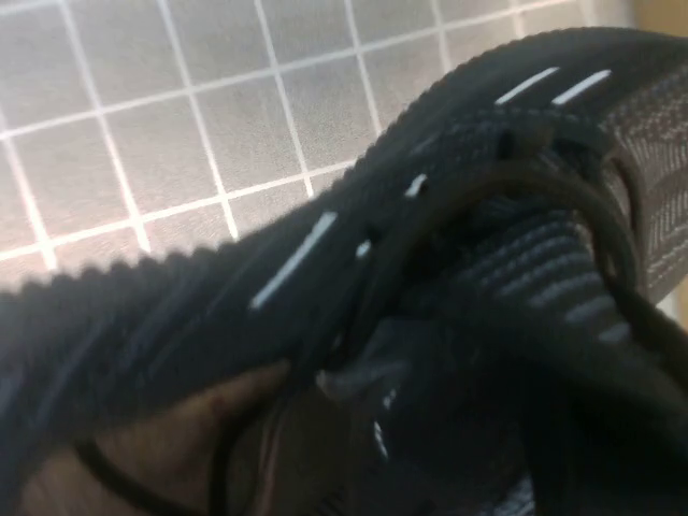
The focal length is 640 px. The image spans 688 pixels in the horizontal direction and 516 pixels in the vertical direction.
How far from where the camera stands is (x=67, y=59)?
0.270m

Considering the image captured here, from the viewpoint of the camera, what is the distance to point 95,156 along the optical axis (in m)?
0.277

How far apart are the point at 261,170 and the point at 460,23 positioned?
0.380ft

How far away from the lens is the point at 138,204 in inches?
11.16

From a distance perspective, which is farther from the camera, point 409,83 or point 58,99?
point 409,83

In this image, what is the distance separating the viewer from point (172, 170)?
28.5cm

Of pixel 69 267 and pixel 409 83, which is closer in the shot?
pixel 69 267

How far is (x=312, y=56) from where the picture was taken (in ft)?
0.956

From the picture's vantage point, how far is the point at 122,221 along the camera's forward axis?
0.283 m

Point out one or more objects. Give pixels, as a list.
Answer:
- shoe (324, 270)

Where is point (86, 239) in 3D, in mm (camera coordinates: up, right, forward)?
(11, -107, 281)

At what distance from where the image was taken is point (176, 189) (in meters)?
0.286

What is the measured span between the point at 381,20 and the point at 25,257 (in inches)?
7.38

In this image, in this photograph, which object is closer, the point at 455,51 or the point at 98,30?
the point at 98,30

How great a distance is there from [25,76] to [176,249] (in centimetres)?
9.3

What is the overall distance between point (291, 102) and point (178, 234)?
78mm

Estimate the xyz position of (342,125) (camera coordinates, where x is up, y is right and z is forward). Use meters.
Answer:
(0.065, 0.004, 0.298)

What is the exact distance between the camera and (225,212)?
292 mm
